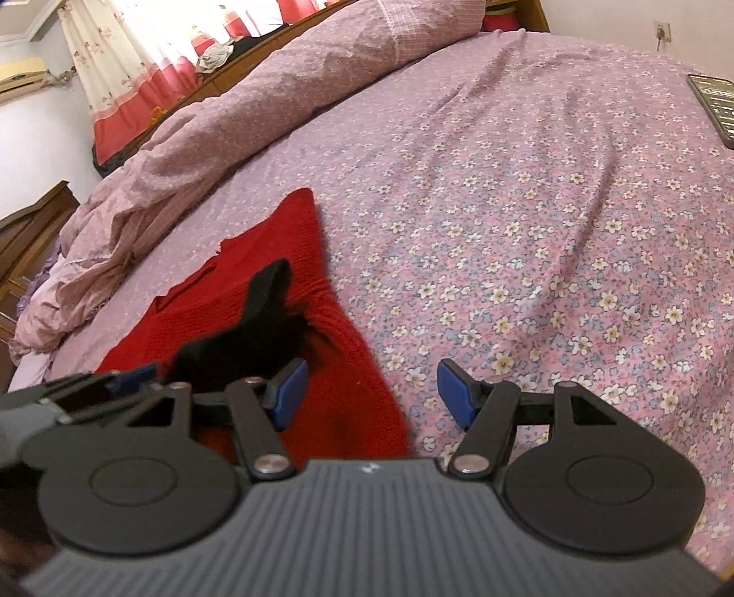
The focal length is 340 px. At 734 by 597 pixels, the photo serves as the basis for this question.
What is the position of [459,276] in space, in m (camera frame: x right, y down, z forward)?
(0.054, -0.003, 0.209)

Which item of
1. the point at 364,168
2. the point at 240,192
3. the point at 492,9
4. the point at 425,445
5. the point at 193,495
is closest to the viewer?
the point at 193,495

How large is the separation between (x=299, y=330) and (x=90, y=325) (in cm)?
78.1

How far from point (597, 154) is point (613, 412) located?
0.226m

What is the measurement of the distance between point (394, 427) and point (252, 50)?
2467mm

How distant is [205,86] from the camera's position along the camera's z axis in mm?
1890

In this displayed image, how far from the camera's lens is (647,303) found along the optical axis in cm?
13.8

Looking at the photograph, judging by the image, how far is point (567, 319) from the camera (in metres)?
0.157

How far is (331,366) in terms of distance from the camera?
198 mm

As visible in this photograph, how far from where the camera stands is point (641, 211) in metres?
0.165

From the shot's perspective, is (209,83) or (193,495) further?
(209,83)

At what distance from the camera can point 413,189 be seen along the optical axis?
284 mm

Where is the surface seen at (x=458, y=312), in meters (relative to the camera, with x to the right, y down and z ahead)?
(0.050, 0.018, 0.193)

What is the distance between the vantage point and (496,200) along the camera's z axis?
0.237 metres

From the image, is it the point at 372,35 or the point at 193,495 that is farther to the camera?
the point at 372,35

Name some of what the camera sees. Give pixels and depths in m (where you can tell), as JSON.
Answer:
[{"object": "crumpled pale pink quilt", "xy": [207, 152], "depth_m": 0.618}, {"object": "red hem", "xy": [126, 121], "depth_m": 1.904}, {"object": "dark flat phone", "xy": [716, 101]}]

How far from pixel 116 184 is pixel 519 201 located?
4.222 feet

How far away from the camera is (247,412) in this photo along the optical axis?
0.075m
